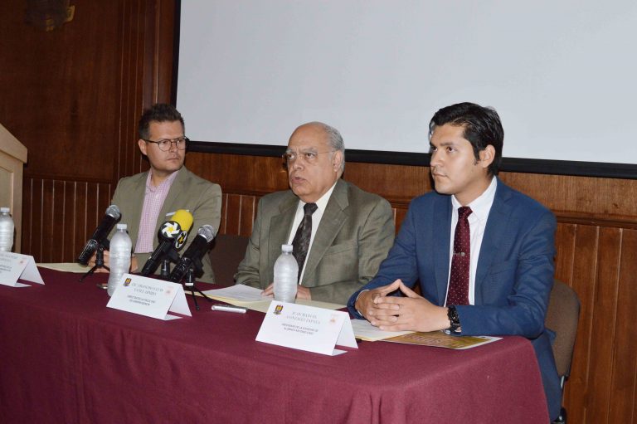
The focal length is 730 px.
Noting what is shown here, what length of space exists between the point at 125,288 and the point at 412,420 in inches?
46.2

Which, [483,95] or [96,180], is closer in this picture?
[483,95]

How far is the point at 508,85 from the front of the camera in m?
3.43

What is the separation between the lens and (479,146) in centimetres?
260

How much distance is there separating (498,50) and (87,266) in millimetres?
2147

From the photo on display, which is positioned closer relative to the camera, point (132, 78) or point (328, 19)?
point (328, 19)

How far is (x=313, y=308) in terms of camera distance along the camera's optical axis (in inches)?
76.2

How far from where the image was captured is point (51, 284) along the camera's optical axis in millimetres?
2838

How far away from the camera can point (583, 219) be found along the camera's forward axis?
3.33m

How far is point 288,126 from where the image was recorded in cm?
426

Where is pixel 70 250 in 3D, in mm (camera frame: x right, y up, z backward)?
(-1862, -293, -5523)

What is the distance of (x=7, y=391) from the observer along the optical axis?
247 cm

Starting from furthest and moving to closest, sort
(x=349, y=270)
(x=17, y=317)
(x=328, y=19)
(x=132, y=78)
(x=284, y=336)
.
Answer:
(x=132, y=78)
(x=328, y=19)
(x=349, y=270)
(x=17, y=317)
(x=284, y=336)

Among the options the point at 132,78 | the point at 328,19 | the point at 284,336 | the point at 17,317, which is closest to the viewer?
the point at 284,336

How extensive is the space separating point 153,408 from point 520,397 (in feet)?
3.31

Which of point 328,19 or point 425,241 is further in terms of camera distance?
point 328,19

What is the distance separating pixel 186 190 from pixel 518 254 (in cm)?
193

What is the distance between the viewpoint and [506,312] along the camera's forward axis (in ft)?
7.13

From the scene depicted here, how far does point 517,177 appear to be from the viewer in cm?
350

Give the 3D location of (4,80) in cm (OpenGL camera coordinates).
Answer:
(-249, 105, -583)

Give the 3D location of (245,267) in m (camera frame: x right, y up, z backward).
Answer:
(-0.34, -0.26, -3.40)

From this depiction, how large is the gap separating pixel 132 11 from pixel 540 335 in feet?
12.1

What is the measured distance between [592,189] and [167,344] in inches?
84.2
